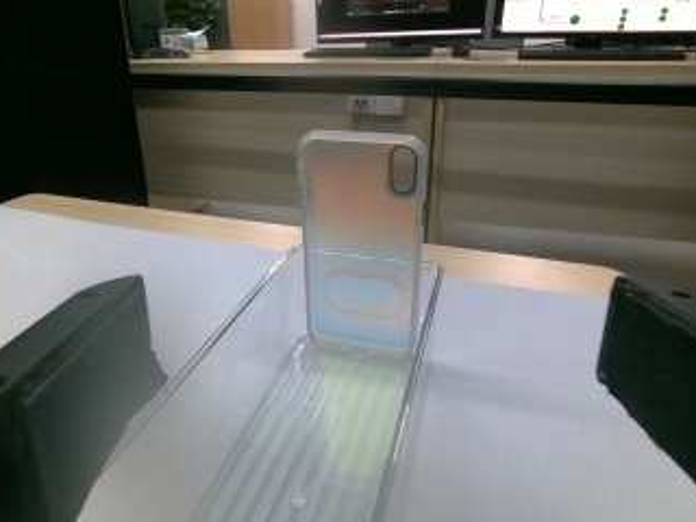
Prompt: I'm curious how wide the translucent phone case is.
Response: Roughly 72mm.

Prompt: Please report the distance between the lens and the translucent phone case.
Response: Roughly 267mm.

